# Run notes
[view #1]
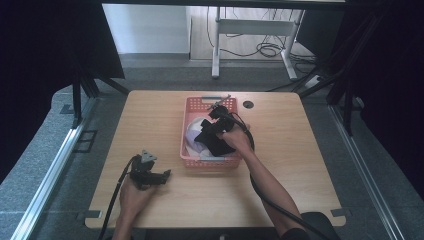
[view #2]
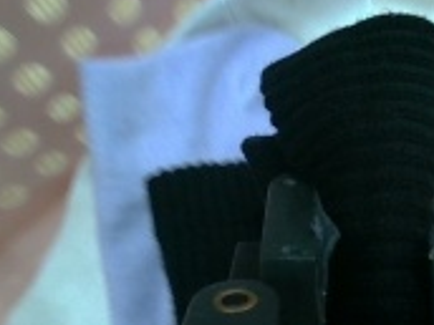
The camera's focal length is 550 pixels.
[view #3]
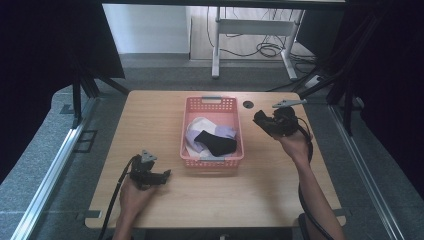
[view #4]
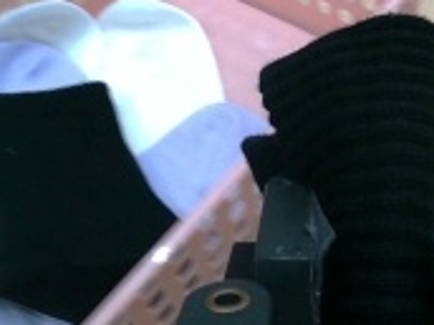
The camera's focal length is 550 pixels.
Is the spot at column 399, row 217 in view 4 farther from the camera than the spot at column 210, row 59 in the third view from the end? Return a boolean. false
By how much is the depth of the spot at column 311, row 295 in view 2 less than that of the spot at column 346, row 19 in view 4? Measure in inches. 9.4 inches
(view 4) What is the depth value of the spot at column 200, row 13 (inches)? 14.4 inches
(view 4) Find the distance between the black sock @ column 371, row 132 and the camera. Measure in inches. 3.6 inches
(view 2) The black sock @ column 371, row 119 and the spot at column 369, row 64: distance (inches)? 0.4 inches
